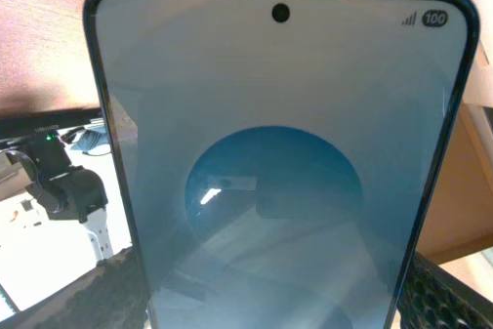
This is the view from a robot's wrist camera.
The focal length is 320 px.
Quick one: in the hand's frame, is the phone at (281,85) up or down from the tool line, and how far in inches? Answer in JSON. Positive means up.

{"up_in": 2.2}

